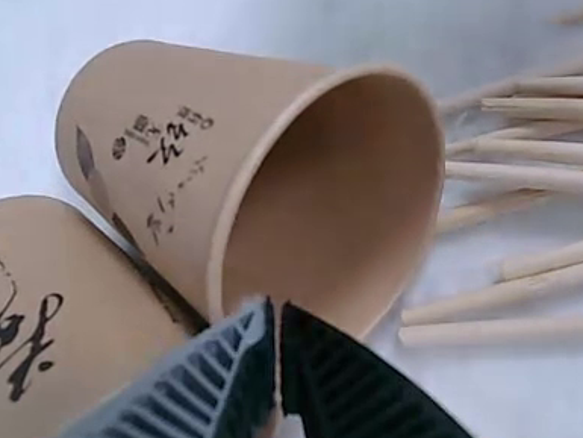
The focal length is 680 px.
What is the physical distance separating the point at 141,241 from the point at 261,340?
5.2 centimetres

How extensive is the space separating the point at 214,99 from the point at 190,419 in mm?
69

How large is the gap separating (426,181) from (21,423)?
0.346ft

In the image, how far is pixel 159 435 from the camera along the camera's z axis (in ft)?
0.30

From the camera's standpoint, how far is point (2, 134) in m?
0.27

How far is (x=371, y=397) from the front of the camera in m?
0.10

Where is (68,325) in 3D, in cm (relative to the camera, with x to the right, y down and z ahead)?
(-4.7, 2.2, 14.6)

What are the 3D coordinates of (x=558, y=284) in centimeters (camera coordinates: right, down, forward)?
(6.9, 1.7, 17.6)

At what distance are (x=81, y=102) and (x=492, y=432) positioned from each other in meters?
0.13

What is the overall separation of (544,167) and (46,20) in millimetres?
212

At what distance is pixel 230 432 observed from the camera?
98 mm

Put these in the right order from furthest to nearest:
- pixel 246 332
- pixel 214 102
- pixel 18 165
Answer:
pixel 18 165 > pixel 214 102 > pixel 246 332

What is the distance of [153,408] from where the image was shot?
0.10 metres

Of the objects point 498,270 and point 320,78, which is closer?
point 320,78

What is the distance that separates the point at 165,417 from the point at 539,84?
0.15 m

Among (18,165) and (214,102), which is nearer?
(214,102)

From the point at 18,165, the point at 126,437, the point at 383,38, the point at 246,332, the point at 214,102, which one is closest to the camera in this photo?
the point at 126,437

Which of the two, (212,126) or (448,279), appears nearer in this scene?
(212,126)

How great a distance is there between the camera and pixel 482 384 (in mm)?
175

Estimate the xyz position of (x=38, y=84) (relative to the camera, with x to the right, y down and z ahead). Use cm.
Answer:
(-10.1, -5.4, 27.6)

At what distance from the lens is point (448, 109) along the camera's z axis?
0.667 ft

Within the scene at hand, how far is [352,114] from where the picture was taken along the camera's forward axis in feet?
0.57

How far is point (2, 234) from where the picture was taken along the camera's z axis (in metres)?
0.17
